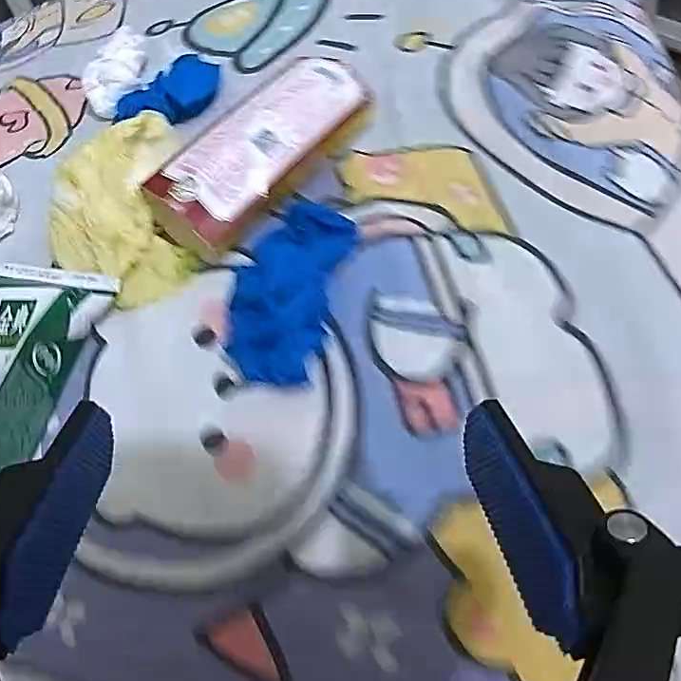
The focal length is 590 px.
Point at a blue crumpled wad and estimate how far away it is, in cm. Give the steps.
Location: (284, 292)
Edges: (234, 274), (330, 309)
Span in pixels = √((330 − 234)² + (309 − 274)²) = 102 px
True span ≈ 4.2 cm
Depth = focal length × true span / span in pixels = 590 × 4.2 / 102 = 24.3 cm
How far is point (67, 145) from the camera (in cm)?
39.6
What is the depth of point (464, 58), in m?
0.346
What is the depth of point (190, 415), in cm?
22.6
